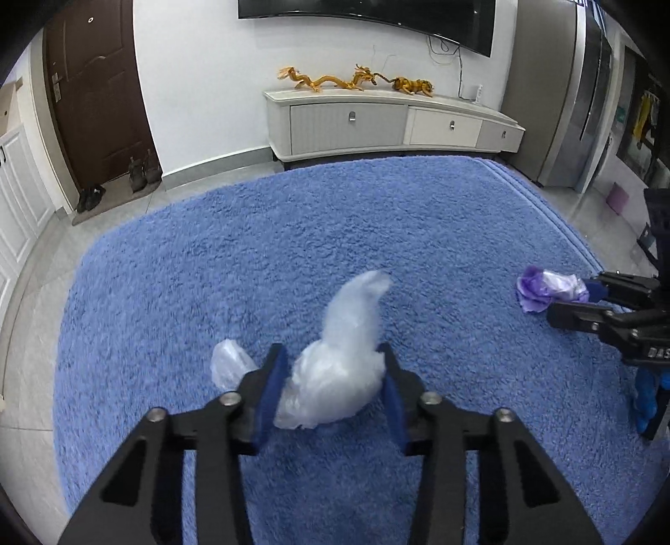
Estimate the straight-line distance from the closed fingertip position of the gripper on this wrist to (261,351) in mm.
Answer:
38

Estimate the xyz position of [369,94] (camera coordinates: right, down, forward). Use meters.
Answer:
(0.171, -0.849, 0.924)

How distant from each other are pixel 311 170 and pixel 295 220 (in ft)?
0.277

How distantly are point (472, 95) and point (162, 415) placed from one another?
6.954 feet

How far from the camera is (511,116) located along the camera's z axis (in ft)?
4.373

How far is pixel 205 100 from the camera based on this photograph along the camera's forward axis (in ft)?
2.899

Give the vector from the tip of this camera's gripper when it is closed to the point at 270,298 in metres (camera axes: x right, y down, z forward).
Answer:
(-0.037, -0.025, 0.025)

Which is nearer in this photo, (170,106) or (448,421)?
(448,421)

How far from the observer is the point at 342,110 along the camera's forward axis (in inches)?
35.98

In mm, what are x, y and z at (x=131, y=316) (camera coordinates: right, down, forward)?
(-142, 24, 141)

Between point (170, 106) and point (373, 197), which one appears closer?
point (373, 197)

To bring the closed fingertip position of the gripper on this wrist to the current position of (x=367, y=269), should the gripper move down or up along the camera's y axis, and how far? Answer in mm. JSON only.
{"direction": "up", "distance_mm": 43}

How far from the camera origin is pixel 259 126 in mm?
1099

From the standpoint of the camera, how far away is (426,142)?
118.7cm

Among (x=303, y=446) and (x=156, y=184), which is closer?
(x=303, y=446)

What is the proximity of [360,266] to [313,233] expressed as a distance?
4.6 centimetres

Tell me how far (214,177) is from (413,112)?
3.531 feet

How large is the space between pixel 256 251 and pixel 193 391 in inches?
4.16

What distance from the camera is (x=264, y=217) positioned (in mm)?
203

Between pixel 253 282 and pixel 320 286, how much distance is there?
43 mm

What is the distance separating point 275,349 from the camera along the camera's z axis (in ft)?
0.360

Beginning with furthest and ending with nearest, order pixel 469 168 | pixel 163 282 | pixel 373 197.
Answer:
pixel 469 168, pixel 373 197, pixel 163 282

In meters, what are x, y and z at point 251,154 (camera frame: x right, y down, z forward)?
(-0.417, -0.671, 1.188)

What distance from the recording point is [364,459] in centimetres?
10.0

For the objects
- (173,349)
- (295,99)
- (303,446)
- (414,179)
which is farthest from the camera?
(295,99)

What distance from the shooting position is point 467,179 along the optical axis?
26.4 cm

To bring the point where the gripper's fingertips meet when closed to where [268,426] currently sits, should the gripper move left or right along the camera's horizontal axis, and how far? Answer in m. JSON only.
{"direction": "left", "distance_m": 0.021}
